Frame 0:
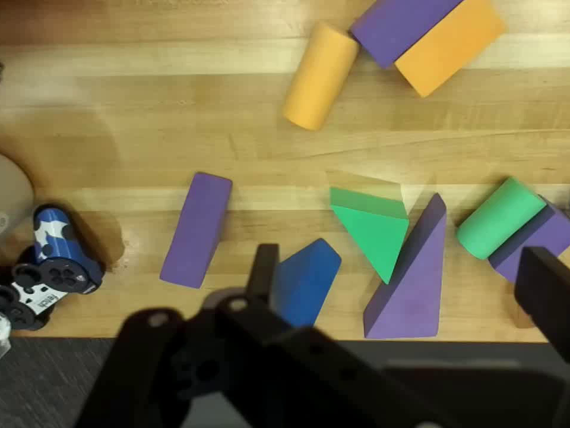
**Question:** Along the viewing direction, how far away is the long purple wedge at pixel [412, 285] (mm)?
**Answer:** About 411 mm

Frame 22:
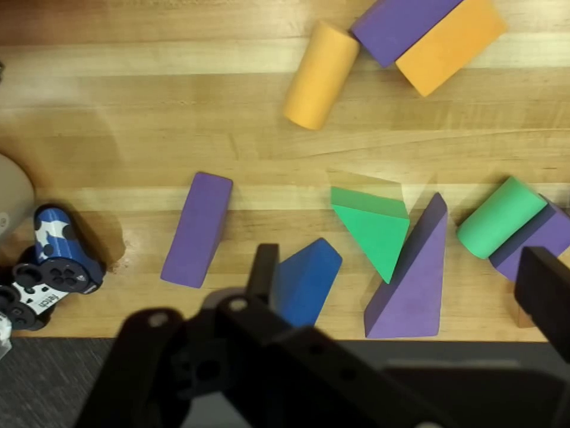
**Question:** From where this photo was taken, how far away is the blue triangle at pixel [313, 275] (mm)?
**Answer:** About 415 mm

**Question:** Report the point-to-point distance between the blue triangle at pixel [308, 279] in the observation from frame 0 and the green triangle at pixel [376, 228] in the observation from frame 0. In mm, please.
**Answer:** About 81 mm

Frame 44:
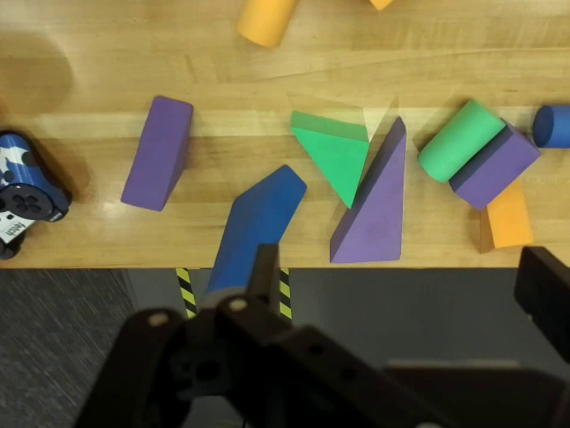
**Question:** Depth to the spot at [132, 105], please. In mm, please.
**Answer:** About 427 mm

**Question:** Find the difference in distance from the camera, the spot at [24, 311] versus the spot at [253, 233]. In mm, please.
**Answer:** About 1767 mm

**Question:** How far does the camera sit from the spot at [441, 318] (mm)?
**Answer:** About 1951 mm

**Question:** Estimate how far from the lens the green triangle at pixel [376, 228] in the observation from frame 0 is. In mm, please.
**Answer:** About 388 mm

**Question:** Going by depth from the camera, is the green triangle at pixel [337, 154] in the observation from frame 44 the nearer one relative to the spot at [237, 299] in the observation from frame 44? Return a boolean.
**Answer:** False

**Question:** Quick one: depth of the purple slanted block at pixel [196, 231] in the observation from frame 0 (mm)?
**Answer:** About 403 mm

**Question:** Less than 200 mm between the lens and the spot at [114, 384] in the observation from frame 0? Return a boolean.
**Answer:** True

